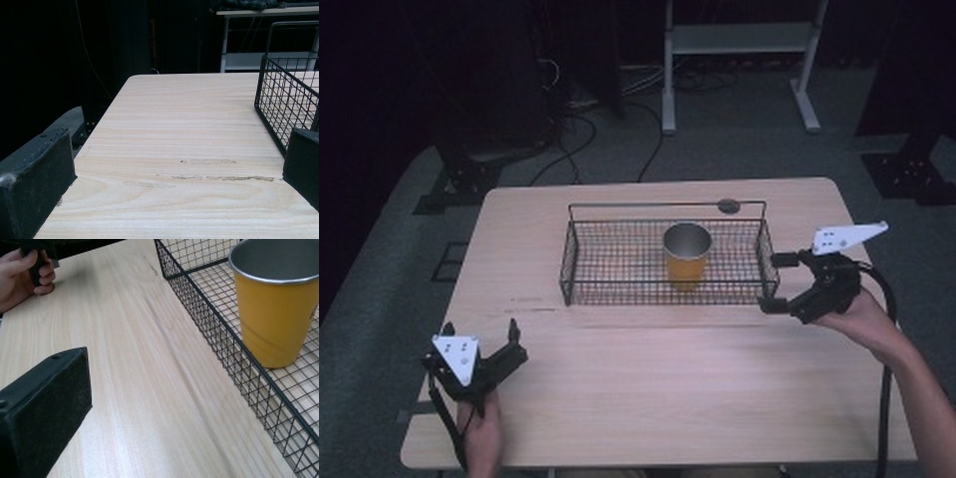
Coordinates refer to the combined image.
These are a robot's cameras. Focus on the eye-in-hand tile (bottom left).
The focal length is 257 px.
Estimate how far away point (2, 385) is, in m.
0.31
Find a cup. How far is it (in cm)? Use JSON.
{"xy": [280, 292], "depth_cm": 18.8}
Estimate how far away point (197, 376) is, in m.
0.28
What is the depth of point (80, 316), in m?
0.39
